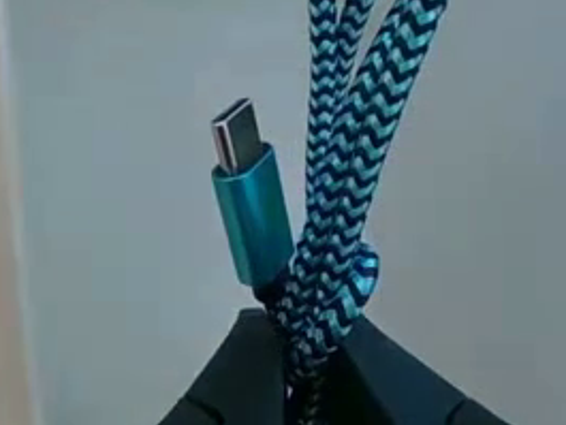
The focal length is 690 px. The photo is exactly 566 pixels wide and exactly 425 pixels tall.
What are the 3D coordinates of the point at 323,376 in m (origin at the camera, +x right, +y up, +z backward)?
(0.005, -0.022, -0.093)

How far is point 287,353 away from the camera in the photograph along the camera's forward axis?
92 millimetres

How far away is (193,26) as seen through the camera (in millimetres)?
193

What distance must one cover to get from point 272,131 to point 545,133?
75 mm

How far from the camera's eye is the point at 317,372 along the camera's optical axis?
9.7 centimetres

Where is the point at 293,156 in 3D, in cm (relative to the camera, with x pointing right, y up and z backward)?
(0.3, 1.7, -21.1)

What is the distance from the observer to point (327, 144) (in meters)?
0.091

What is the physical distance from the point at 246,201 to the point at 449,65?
12.7 centimetres

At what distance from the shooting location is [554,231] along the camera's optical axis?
18.2 cm

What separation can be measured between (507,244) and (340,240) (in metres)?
0.113

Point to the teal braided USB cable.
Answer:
(340,101)

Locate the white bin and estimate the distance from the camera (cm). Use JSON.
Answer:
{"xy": [122, 144], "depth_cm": 17.7}

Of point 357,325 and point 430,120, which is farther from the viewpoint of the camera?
point 430,120

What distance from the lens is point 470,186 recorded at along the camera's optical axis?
20.0 cm

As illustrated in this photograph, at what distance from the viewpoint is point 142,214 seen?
0.179m

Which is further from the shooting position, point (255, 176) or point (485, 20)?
point (485, 20)

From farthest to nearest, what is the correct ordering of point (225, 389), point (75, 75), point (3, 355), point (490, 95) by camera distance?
point (490, 95)
point (75, 75)
point (3, 355)
point (225, 389)

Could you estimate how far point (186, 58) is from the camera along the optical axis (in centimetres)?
19.1

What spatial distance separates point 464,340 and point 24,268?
123 millimetres
